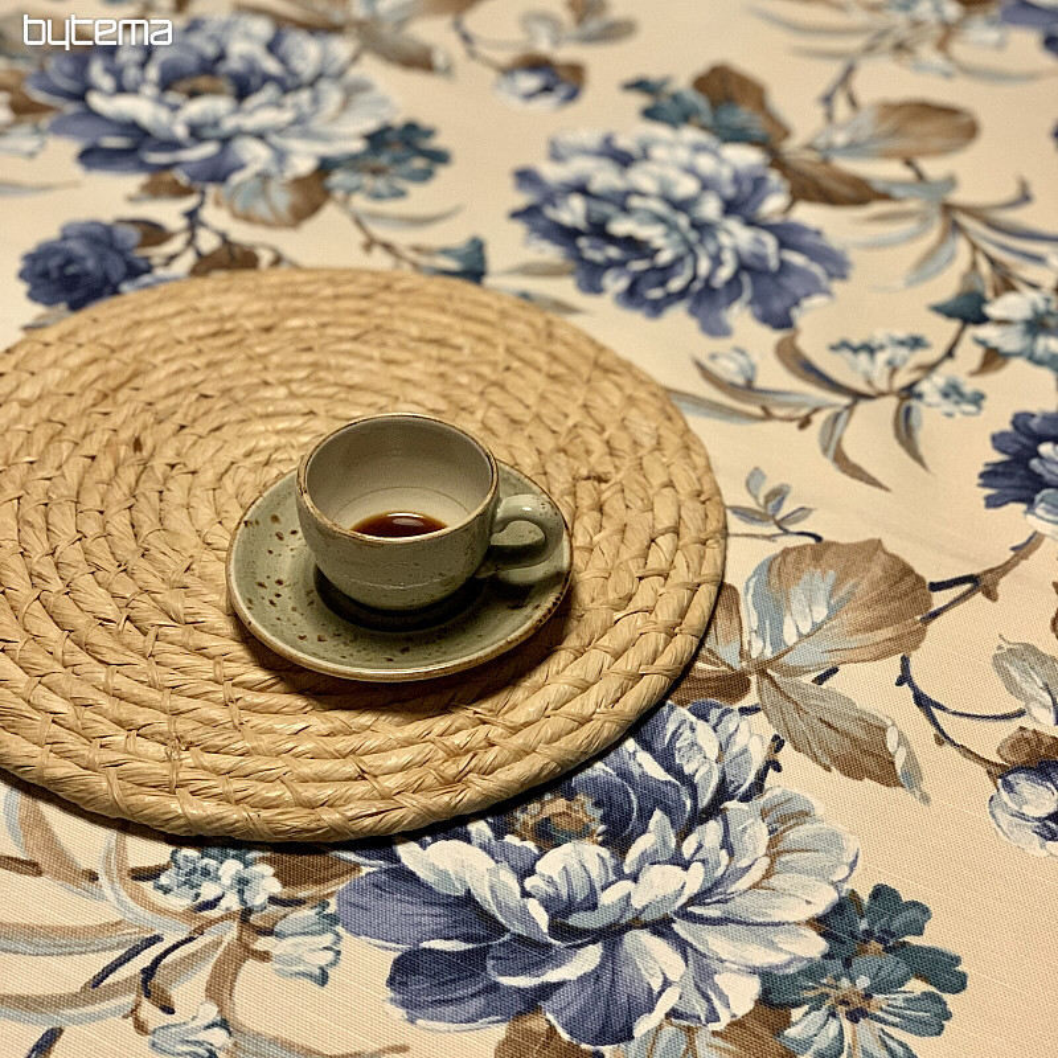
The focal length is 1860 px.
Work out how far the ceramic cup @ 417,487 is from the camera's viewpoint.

66.0 centimetres

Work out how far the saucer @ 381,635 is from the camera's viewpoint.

62.9 centimetres

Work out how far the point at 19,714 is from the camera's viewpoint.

62.2 centimetres

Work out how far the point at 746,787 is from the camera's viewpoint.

63.9 centimetres

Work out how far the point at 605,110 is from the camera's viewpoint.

97.9 centimetres

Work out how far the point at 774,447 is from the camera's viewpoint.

76.3 centimetres

